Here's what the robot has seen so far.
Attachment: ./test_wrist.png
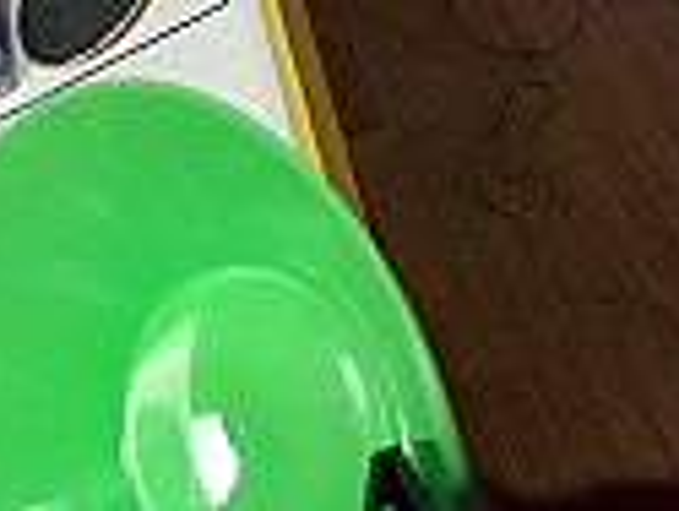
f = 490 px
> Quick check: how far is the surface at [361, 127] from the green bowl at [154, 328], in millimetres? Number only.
1051
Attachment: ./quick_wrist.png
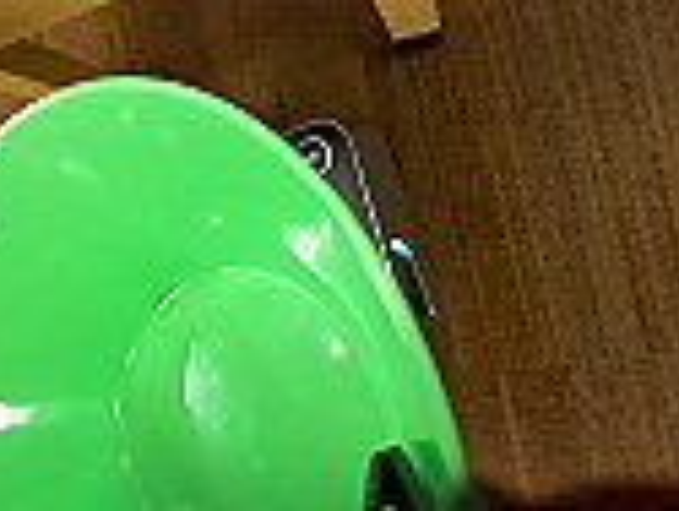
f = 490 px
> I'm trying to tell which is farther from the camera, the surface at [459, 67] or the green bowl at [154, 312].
surface at [459, 67]
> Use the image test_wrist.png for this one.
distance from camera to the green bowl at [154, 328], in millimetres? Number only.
201
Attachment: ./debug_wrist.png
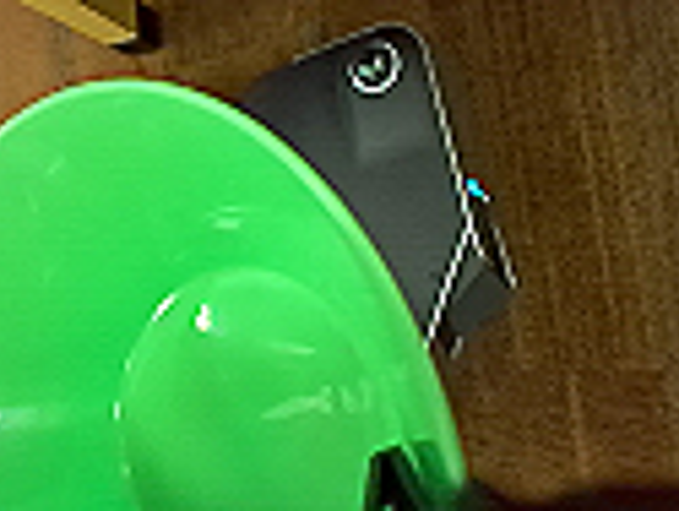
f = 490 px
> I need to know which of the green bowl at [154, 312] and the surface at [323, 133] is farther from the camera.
surface at [323, 133]
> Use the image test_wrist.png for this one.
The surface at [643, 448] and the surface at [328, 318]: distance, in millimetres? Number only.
970
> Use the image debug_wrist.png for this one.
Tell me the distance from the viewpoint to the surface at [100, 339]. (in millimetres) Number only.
188
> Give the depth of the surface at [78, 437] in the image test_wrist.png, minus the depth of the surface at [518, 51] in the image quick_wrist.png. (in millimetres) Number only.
-627
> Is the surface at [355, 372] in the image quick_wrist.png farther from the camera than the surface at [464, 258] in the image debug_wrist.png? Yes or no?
No
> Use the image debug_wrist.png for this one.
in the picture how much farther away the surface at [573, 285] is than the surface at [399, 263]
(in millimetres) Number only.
221
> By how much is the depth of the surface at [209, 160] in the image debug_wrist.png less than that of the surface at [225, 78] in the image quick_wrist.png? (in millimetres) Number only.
864
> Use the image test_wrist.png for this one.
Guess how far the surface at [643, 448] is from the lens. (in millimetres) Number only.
892
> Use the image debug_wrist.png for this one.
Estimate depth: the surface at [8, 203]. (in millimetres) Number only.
171
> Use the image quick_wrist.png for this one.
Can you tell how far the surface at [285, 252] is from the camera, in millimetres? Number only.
182
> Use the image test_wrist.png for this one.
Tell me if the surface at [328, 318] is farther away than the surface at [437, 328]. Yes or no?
No
